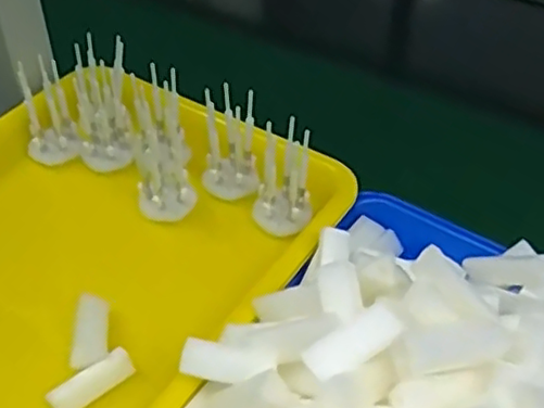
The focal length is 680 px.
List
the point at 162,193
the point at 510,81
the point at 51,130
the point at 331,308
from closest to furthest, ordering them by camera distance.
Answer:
the point at 331,308 → the point at 162,193 → the point at 51,130 → the point at 510,81

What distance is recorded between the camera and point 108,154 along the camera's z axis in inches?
18.61

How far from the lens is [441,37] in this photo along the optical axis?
1.316 m

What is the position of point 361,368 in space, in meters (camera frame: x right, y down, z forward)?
(0.039, 0.071, 0.299)

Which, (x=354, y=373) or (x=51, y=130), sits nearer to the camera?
(x=354, y=373)

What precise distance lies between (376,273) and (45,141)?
271mm

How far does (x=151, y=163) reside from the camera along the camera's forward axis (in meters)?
0.438

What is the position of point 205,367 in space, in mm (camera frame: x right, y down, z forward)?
(-32, 78, 325)

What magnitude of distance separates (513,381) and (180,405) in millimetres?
152

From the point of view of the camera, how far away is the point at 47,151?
48.5 cm

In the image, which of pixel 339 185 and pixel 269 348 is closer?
pixel 269 348

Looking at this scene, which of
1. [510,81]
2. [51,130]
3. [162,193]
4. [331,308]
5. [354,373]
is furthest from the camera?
[510,81]

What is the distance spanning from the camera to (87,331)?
0.366 m

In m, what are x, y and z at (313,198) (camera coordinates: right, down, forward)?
(0.027, -0.004, 0.444)

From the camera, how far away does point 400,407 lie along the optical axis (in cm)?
30.2

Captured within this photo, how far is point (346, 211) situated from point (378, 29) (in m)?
1.230

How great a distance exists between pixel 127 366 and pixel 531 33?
1.296 m

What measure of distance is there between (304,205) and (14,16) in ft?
0.806

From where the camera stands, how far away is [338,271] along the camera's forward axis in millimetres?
331

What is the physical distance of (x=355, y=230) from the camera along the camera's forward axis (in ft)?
1.427

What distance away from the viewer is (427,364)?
302 millimetres

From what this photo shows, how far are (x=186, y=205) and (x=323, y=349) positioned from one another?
18.0cm

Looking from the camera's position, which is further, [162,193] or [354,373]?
[162,193]
